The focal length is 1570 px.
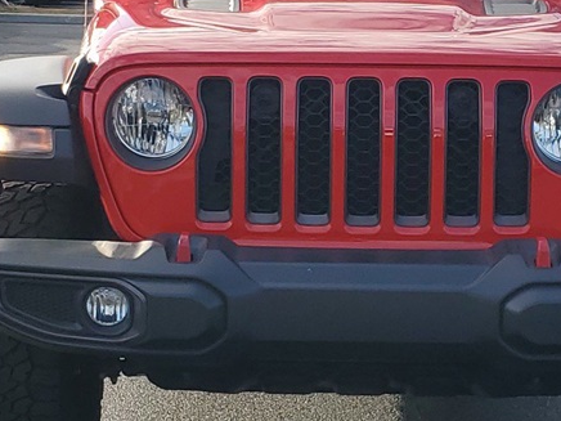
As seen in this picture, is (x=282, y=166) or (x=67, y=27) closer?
(x=282, y=166)

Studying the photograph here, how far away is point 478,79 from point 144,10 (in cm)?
104

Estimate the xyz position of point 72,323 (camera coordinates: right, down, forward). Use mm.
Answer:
(-453, 247, 3443)

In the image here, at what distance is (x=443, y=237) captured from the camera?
141 inches

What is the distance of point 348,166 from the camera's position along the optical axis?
3560mm

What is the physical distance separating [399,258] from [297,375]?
0.40 metres

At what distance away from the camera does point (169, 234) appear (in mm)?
3537

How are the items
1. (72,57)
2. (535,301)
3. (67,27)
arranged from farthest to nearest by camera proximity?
(67,27)
(72,57)
(535,301)

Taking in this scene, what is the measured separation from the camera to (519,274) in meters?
3.34

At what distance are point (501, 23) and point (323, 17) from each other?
0.45 meters

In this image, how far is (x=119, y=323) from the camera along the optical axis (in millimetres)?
3413

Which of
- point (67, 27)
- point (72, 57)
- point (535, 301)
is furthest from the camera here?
point (67, 27)

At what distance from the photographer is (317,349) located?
343cm

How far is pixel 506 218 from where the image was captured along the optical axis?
11.8ft

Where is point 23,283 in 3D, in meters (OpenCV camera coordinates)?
(-0.56, 0.16, 3.46)

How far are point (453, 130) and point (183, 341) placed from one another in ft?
2.54

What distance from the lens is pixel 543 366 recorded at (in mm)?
3420

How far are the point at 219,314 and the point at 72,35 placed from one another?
20.9m

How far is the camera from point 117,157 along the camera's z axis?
362cm

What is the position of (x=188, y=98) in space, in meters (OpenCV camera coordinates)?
(-0.21, -0.25, 3.56)

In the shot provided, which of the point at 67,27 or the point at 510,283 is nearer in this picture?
the point at 510,283

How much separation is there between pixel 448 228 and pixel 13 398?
1136mm

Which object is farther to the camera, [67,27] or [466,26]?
[67,27]
